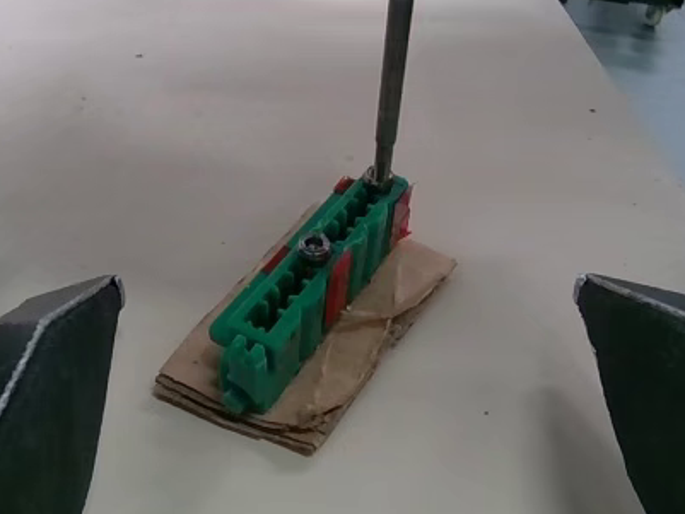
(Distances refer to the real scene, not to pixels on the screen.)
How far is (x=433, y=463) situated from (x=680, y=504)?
0.033 m

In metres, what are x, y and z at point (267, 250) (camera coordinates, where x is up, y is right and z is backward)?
(0.001, -0.015, -0.129)

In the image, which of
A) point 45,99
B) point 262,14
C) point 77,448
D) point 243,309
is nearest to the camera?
point 77,448

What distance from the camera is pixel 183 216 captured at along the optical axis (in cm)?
13.4

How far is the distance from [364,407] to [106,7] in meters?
0.157

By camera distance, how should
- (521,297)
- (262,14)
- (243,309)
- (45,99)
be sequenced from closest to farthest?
(243,309)
(521,297)
(45,99)
(262,14)

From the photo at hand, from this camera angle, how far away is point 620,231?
142mm

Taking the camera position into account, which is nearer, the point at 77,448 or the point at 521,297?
the point at 77,448

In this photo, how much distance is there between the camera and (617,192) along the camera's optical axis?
0.152 m

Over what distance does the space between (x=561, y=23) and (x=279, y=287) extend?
6.30 inches

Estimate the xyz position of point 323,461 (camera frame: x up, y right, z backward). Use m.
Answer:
(-0.030, -0.003, -0.098)

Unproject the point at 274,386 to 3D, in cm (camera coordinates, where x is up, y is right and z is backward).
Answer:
(-1.9, -1.0, -10.0)

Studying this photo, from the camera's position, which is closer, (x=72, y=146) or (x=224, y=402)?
(x=224, y=402)

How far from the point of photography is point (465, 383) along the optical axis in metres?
0.111

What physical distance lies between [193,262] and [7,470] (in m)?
0.068

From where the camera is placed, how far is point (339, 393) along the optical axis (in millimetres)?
103

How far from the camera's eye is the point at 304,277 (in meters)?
0.108

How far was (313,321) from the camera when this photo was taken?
4.11 inches

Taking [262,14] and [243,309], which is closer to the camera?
[243,309]

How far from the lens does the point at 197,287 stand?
0.396 ft

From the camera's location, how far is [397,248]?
13.0 cm

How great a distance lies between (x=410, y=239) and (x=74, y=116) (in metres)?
0.086

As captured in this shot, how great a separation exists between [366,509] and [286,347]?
2.5 cm
